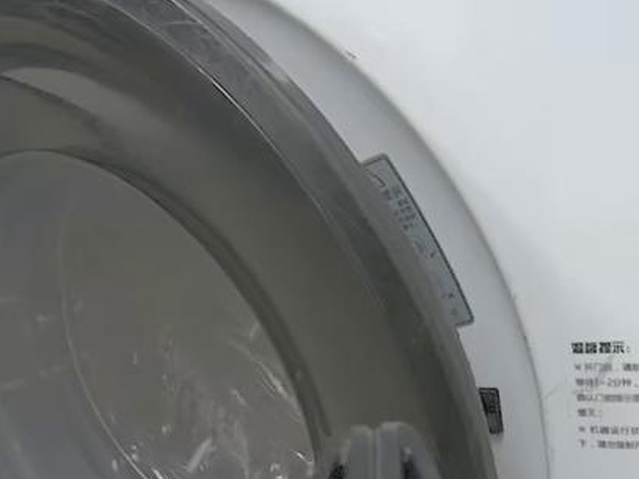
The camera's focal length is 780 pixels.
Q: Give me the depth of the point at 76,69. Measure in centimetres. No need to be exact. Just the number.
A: 35
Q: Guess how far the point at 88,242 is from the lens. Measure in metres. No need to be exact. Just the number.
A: 0.47
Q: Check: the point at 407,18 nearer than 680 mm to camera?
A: yes
